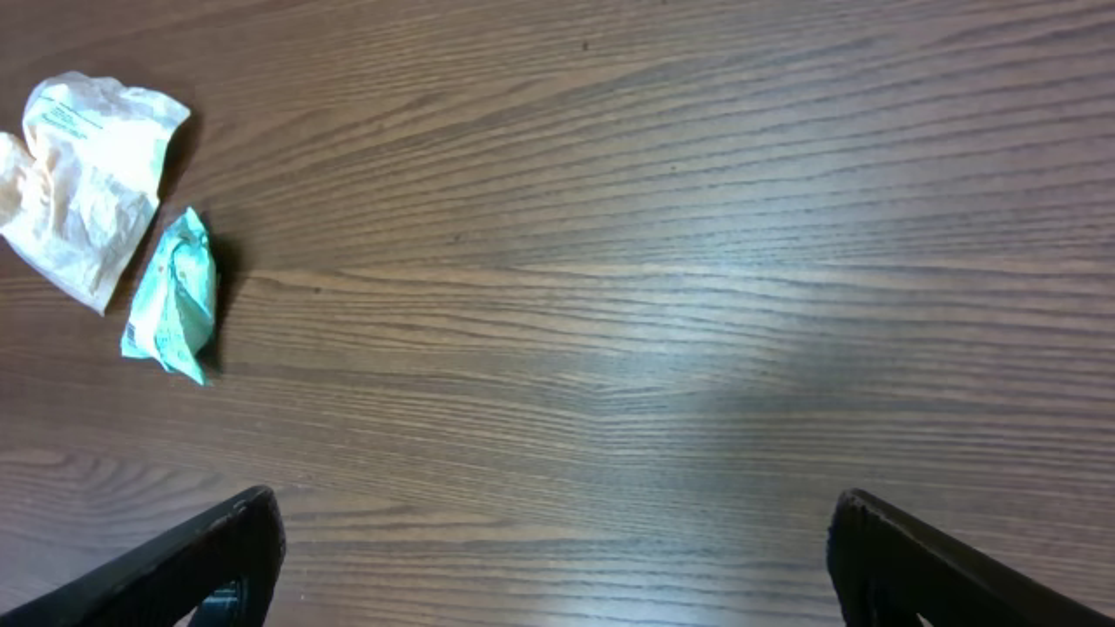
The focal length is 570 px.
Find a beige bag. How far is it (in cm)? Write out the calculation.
Location: (79, 180)
Opposite edges: (30, 264), (123, 86)
Apparent size = √((123 - 30)² + (264 - 86)²) = 201 px
Actual size ≈ 16.6 cm
Depth = focal length × actual size / apparent size = 570 × 16.6 / 201 = 47.1 cm
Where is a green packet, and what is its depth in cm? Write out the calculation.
Location: (168, 330)
Opposite edges: (162, 365), (203, 225)
Apparent size = √((203 - 162)² + (365 - 225)²) = 146 px
Actual size ≈ 11.1 cm
Depth = focal length × actual size / apparent size = 570 × 11.1 / 146 = 43.3 cm
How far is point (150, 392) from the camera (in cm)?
47.7
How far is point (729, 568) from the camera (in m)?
0.319
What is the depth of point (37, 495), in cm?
52.6
